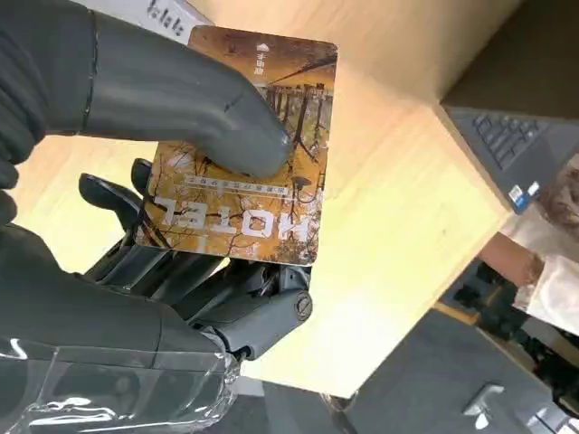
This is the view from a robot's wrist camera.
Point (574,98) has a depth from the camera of 25 cm.
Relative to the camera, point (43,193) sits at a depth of 27 cm.
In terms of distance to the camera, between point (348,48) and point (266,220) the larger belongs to point (348,48).
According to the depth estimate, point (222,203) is 12 cm from the camera.
